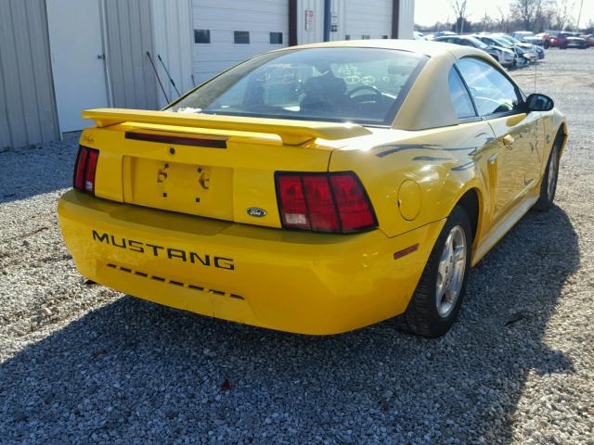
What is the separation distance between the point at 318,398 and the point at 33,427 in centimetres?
117

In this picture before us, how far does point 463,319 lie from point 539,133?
76.6 inches

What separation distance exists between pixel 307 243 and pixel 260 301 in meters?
0.34

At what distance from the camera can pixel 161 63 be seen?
35.7 ft

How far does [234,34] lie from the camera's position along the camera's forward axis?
1326cm

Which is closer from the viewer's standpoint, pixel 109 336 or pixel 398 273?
pixel 398 273

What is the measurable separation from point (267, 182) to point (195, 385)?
0.99 m

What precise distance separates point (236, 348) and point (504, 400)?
50.2 inches

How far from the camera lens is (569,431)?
2.41m

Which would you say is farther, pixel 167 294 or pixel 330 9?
pixel 330 9

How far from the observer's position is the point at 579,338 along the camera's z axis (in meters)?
3.16

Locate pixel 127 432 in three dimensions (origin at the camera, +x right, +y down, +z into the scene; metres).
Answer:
(-0.67, 0.83, 2.37)

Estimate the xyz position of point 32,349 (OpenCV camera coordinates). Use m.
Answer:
(-1.31, 0.63, 2.99)

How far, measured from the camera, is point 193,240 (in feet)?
8.30

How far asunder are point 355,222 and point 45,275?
7.83ft

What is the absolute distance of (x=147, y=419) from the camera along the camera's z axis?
245cm

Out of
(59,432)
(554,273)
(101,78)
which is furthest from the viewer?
(101,78)

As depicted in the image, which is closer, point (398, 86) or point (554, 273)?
point (398, 86)

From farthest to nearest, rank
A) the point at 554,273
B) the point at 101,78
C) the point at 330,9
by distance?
the point at 330,9
the point at 101,78
the point at 554,273

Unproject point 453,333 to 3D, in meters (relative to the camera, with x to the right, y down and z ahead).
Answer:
(0.83, 0.59, 3.21)

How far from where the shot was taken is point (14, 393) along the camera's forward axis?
263 cm

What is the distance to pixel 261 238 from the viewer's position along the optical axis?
2447 mm

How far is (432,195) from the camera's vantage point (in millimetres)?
2723
